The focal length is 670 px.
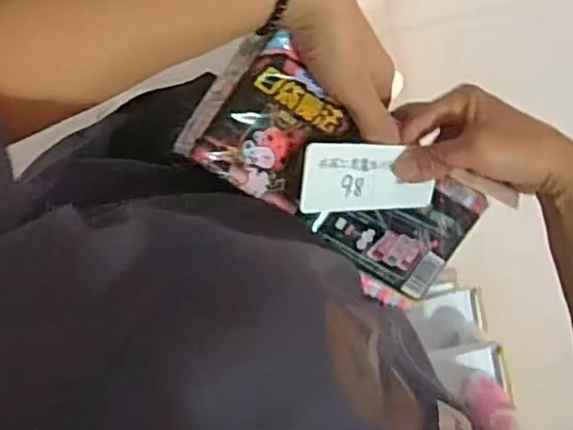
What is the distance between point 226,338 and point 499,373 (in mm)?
939

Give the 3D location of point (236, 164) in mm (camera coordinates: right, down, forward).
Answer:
(-30, -30, 397)

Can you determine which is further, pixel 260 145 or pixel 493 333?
pixel 493 333

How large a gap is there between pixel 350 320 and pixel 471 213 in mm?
262

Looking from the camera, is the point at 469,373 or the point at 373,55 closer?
the point at 373,55

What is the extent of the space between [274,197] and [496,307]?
3.464ft

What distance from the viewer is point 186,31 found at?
37.4 centimetres

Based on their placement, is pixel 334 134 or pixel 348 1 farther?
pixel 334 134

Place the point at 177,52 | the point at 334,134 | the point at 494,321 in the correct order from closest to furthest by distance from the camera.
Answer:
1. the point at 177,52
2. the point at 334,134
3. the point at 494,321

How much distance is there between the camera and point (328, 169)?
0.402 metres

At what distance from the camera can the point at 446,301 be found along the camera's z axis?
1339 mm

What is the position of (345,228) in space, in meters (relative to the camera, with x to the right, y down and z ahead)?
(0.039, 0.009, 0.444)

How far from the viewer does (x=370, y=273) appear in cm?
47.1

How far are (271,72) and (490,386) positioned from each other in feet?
2.533

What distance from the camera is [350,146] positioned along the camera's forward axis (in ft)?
1.333

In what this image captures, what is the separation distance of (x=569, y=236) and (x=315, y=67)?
0.635 ft

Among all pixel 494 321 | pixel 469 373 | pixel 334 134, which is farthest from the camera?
pixel 494 321

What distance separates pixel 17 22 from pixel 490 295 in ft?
3.912

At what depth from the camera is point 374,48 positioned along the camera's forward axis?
40.0cm

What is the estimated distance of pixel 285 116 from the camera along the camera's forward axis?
1.328 feet

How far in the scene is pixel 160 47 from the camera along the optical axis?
0.369 metres

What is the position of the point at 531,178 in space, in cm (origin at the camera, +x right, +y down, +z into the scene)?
(15.5, -2.3, 41.4)

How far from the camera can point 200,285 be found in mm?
237
